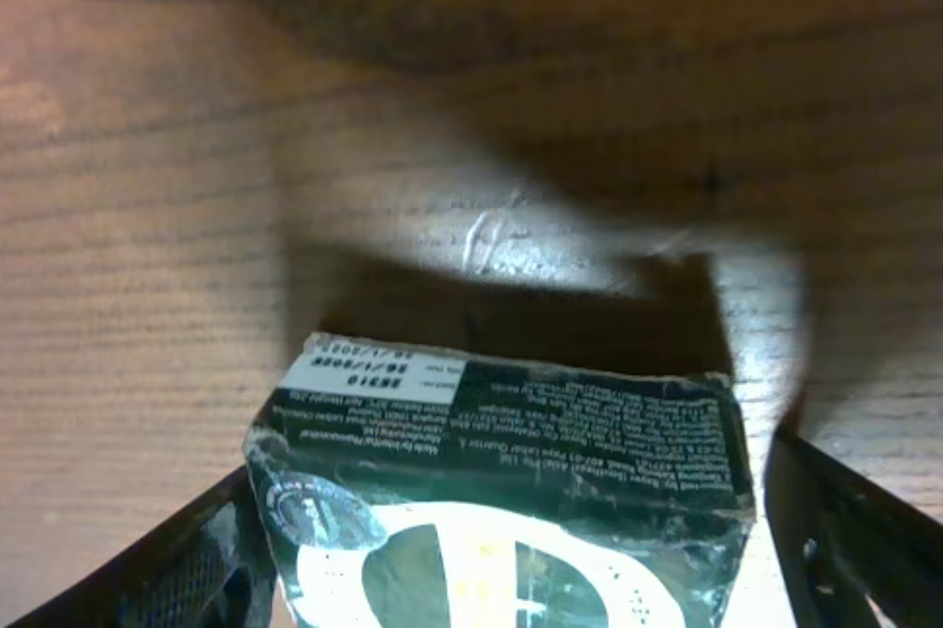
### What left/right and up/down correction puts the green packet located at 496,490 dead ahead of the jaws? Roughly is fine. Don't use digits.
Left zero centimetres; up two centimetres.

### Quick one: depth of the green packet located at 496,490? Roughly is fine. Don't use digits.
Seven centimetres.

